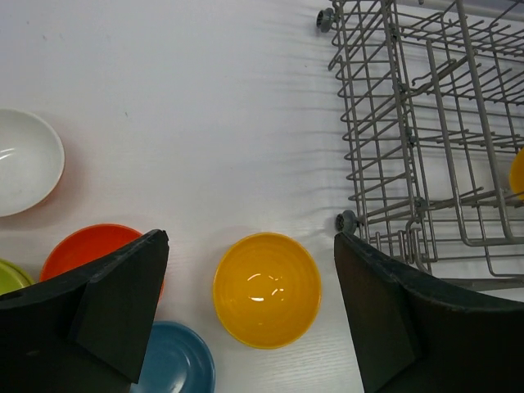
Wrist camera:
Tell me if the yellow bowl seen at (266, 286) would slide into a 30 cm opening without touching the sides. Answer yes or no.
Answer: Yes.
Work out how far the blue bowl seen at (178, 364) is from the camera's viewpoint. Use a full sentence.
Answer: The distance between the camera and the blue bowl seen at (178, 364) comes out to 34.8 cm.
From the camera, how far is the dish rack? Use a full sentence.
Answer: From the lens, the dish rack is about 51.6 cm away.
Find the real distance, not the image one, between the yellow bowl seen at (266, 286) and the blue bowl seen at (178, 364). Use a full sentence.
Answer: The segment joining the yellow bowl seen at (266, 286) and the blue bowl seen at (178, 364) has a length of 12.8 cm.
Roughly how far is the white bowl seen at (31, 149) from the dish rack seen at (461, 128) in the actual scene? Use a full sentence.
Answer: The actual distance between the white bowl seen at (31, 149) and the dish rack seen at (461, 128) is close to 60.7 cm.
